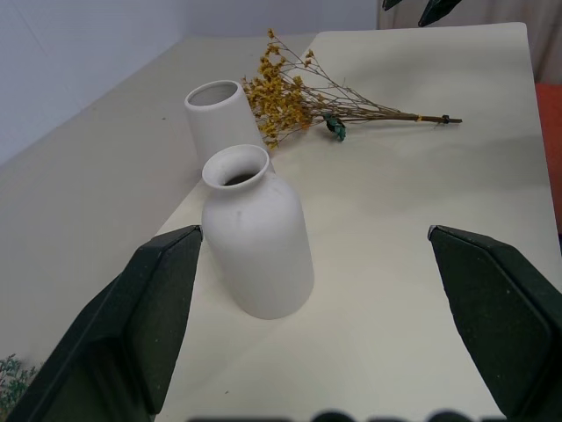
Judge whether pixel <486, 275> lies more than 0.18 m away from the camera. No.
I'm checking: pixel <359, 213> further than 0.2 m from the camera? Yes.
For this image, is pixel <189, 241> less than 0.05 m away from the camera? No.
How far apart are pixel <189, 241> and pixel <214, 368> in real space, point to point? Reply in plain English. The direct distance between pixel <189, 241> and pixel <214, 368> works out to 0.216 m.
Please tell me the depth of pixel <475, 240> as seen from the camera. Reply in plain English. Pixel <475, 240> is at a depth of 0.083 m.
